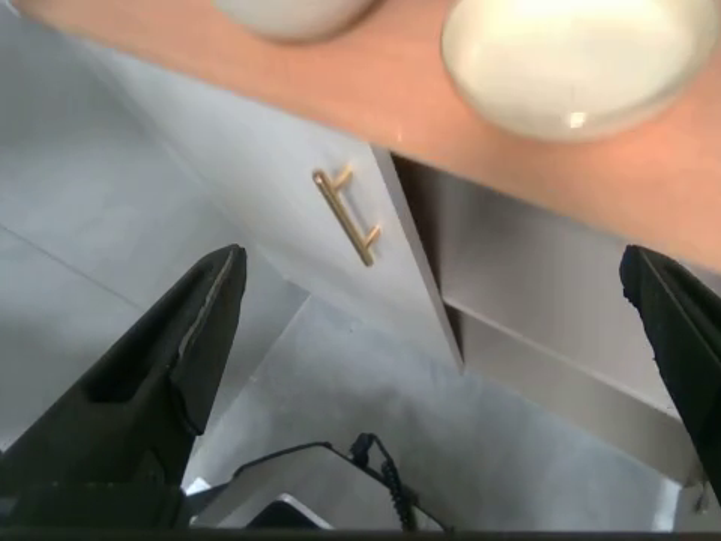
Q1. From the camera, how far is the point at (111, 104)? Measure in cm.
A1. 61.4 centimetres.

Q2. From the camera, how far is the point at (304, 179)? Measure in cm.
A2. 45.5 centimetres.

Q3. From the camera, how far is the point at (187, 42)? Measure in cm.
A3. 32.9 centimetres.

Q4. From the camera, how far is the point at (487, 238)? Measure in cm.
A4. 62.4 centimetres.

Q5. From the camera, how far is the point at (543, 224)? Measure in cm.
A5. 61.2 centimetres.

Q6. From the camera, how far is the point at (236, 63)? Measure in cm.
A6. 30.5 centimetres.

